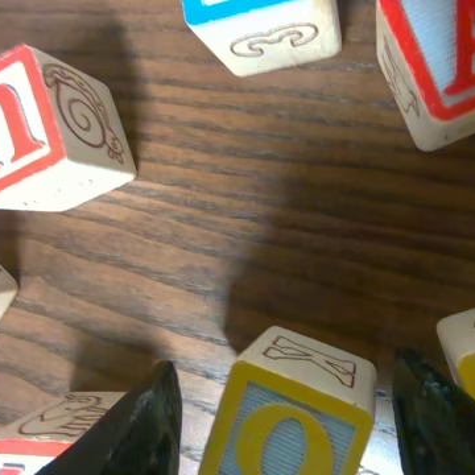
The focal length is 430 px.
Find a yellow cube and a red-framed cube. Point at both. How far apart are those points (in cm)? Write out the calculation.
Yellow cube: pixel (292, 428), depth ~ 8.3 cm
Red-framed cube: pixel (33, 127), depth ~ 9.7 cm
Difference across the image ~ 8.5 cm
Depth difference = 9.7 - 8.3 = 1.4 cm
Total distance = sqrt(difference across the image**2 + depth difference**2) = sqrt(8.5**2 + 1.4**2) = 8.6 cm
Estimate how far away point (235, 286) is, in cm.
11.7
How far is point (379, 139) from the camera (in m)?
0.108
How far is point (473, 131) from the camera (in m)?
0.097
